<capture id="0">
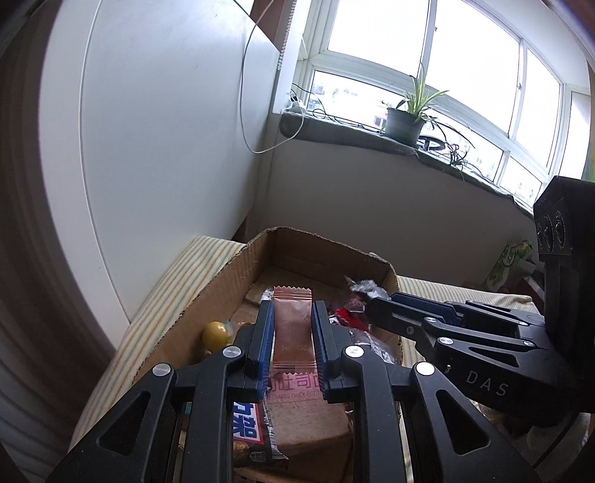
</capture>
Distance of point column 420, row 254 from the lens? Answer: about 0.814 meters
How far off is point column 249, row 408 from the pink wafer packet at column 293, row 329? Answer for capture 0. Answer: about 0.058 meters
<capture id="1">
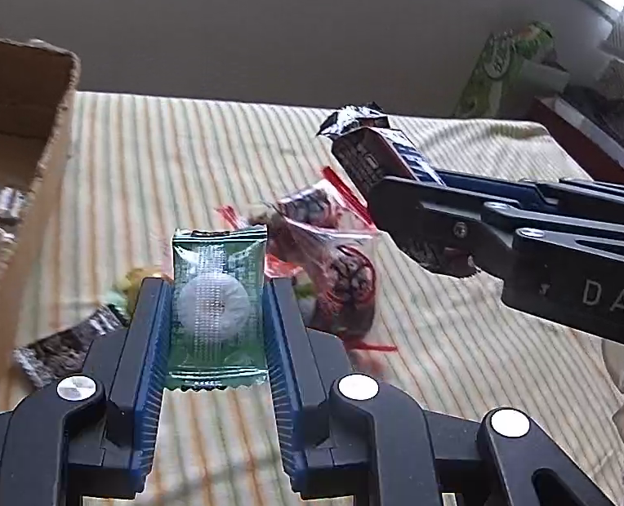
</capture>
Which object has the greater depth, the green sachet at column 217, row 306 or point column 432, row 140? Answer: point column 432, row 140
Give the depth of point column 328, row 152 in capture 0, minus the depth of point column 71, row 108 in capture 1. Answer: 0.460 meters
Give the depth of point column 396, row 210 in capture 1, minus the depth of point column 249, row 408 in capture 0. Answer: 0.062 meters
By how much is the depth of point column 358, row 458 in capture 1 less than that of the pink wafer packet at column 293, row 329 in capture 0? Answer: 0.041 meters
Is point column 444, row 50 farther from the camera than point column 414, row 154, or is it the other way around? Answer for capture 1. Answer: point column 444, row 50
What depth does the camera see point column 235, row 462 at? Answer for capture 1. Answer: about 0.189 meters
